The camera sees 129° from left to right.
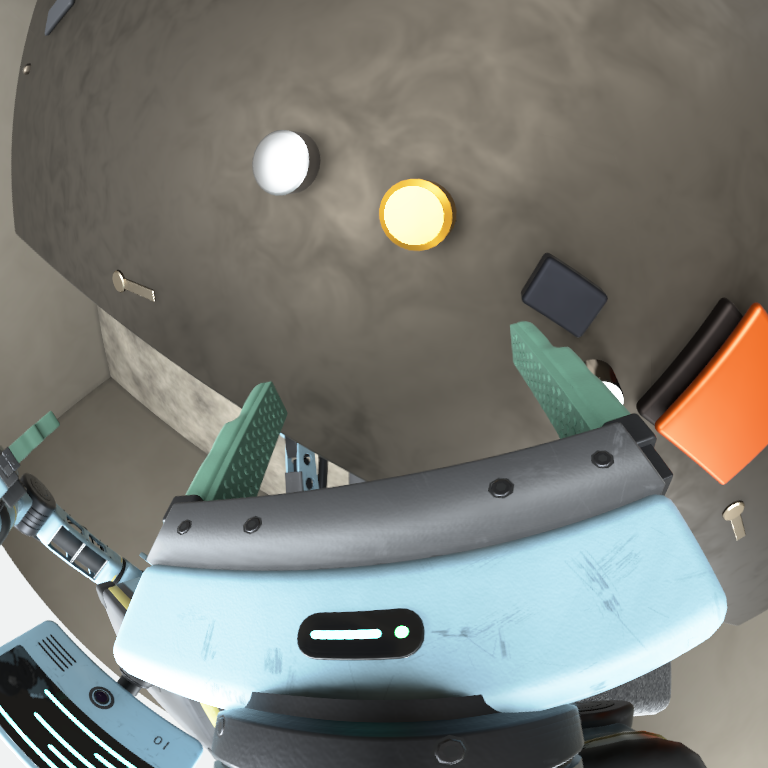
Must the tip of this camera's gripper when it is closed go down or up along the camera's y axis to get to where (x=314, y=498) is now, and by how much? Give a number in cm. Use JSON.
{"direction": "down", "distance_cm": 2.9}

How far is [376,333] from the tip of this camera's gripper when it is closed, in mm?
153

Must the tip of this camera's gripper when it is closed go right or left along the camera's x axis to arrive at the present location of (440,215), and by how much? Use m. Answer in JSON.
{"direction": "right", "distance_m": 0.034}

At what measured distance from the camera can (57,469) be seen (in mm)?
1524

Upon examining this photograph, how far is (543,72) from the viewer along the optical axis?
142mm

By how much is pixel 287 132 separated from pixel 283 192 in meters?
0.050

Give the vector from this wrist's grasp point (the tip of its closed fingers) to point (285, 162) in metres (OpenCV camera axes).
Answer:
(-0.080, -0.166, 0.065)

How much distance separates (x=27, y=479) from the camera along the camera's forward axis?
1.187ft

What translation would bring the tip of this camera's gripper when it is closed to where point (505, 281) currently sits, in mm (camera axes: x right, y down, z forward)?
(88, -72, 85)

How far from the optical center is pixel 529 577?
4.0 centimetres

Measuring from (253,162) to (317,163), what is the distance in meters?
0.055

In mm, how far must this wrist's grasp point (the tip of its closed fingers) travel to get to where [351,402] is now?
208

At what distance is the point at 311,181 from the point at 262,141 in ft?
0.181

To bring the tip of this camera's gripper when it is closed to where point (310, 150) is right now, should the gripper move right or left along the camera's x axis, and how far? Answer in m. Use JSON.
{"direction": "left", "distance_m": 0.059}

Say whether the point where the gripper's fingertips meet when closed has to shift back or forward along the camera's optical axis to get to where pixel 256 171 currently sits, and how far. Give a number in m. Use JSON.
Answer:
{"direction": "forward", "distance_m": 0.075}

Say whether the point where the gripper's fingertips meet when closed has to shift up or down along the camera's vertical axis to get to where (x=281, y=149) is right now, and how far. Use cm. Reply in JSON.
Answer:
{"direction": "up", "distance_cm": 17.6}

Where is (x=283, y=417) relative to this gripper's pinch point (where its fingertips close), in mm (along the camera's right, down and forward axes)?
(-52, 22, 6)

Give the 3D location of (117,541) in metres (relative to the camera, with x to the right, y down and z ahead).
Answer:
(-1.623, 0.959, 1.467)

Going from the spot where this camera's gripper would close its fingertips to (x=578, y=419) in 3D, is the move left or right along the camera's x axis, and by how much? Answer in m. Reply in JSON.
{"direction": "right", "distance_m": 0.051}

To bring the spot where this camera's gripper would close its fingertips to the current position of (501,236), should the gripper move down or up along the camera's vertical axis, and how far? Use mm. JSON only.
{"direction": "up", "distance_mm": 101}
